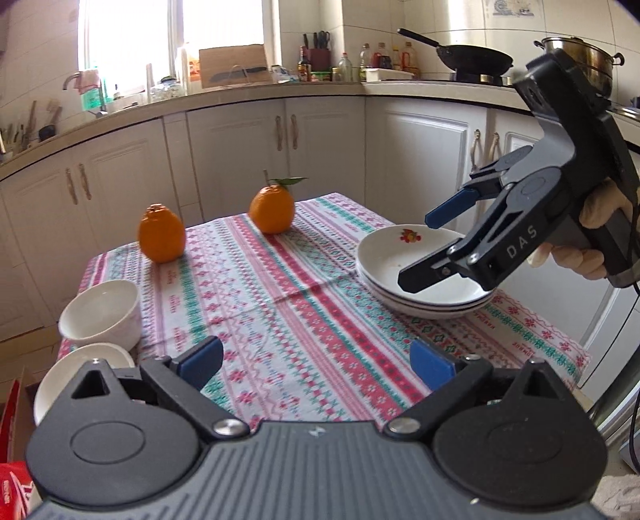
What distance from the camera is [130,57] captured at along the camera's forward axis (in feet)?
3.397

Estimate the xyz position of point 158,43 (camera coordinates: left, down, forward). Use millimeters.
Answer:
(850, -1213, 1080)

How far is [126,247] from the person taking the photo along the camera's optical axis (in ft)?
1.627

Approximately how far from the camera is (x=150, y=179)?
0.943 m

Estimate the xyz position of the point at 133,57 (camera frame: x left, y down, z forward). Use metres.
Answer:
(0.966, -1.115, 1.044)

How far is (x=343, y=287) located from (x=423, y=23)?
1.706m

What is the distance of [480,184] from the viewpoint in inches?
8.76

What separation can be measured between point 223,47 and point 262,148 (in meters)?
0.732

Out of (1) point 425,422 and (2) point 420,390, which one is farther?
(2) point 420,390

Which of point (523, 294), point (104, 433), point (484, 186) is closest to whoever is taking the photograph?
point (104, 433)

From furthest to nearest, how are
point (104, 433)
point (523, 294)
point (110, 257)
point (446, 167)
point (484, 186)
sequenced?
point (446, 167), point (523, 294), point (110, 257), point (484, 186), point (104, 433)

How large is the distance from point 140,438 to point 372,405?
21.1 centimetres

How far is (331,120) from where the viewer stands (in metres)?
1.152

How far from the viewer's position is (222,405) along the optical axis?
23.1cm

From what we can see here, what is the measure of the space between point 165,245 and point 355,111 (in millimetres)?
1083

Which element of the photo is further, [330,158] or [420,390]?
[330,158]

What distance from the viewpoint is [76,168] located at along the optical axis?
30.33 inches

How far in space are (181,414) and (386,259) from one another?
363 millimetres

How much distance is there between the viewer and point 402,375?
0.252 meters

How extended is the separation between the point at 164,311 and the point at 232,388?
159mm

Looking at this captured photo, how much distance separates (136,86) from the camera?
1111 millimetres

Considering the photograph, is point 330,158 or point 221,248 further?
point 330,158

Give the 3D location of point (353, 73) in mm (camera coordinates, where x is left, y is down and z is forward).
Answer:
(-185, -995, 1278)
